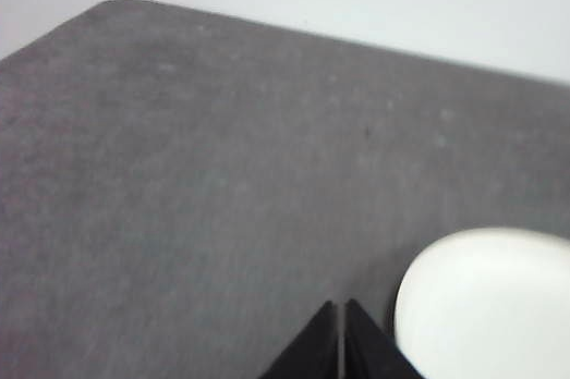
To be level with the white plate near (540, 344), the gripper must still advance 0.144 m.
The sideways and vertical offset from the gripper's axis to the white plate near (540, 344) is 0.118 m to the right and 0.118 m down.
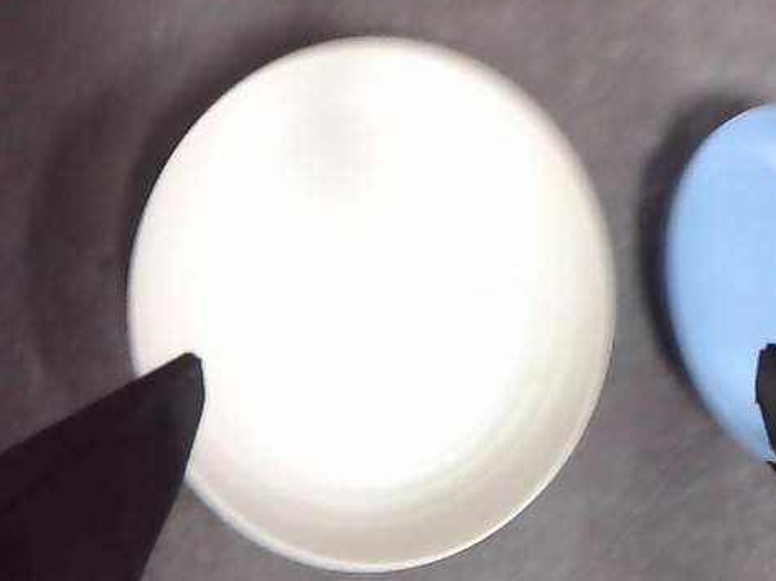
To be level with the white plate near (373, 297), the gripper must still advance 0.172 m.
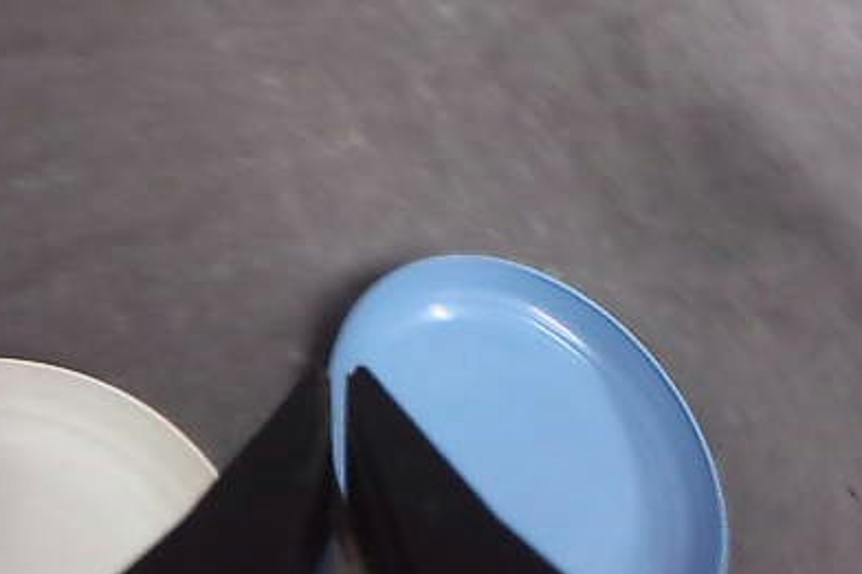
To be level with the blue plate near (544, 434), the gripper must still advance 0.296 m.
